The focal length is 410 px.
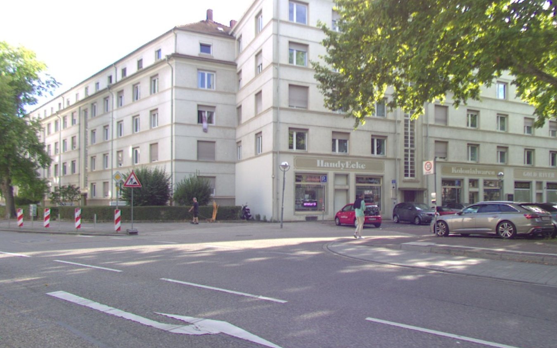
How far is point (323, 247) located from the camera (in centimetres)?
1370

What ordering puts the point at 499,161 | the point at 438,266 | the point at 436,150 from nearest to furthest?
the point at 438,266
the point at 436,150
the point at 499,161

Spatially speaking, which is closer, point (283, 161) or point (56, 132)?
point (283, 161)

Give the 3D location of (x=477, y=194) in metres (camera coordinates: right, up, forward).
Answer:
(18.09, -1.76, 36.22)

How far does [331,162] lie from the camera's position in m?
30.5

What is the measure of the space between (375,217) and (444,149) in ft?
47.4

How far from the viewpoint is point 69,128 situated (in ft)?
182

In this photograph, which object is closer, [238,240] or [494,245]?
[494,245]

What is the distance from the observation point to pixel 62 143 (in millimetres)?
57368

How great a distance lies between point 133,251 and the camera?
12.9 meters

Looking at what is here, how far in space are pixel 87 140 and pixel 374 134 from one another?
1378 inches

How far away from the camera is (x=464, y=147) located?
3575cm

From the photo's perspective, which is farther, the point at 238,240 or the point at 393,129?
the point at 393,129

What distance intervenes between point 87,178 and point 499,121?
45127 millimetres

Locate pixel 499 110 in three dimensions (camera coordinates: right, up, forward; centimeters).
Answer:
(2075, 581, 3771)

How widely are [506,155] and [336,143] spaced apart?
61.4 ft

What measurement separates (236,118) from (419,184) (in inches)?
661

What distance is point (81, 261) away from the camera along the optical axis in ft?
36.3

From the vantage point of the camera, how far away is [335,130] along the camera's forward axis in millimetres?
30758

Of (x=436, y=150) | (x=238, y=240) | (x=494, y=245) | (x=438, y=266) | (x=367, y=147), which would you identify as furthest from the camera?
(x=436, y=150)

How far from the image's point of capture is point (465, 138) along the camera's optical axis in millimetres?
35793

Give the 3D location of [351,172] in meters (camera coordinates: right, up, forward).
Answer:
(5.59, 0.12, 31.02)

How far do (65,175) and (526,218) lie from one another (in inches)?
2179
